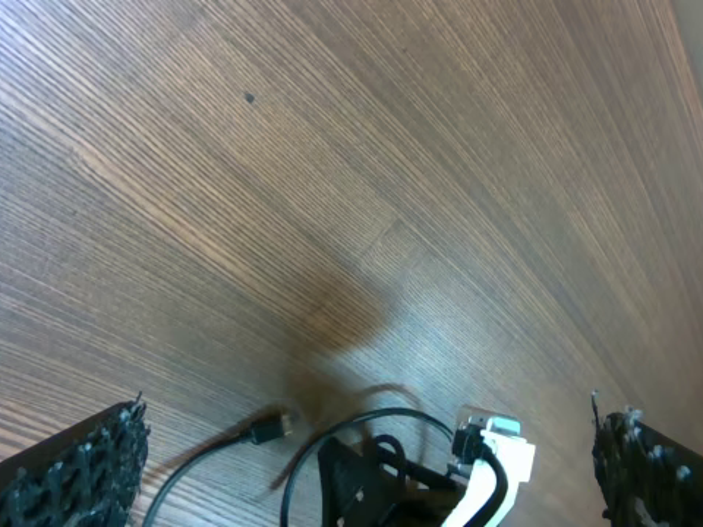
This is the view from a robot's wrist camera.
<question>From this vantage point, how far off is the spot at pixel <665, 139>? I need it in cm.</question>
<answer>41.3 cm</answer>
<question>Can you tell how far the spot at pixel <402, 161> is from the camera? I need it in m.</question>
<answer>0.313 m</answer>
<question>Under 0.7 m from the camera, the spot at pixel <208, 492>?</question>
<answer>Yes</answer>
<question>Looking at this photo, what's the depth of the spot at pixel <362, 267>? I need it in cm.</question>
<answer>32.5 cm</answer>
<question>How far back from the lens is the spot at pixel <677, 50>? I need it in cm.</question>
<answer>38.6 cm</answer>
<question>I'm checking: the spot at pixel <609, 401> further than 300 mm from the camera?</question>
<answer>Yes</answer>
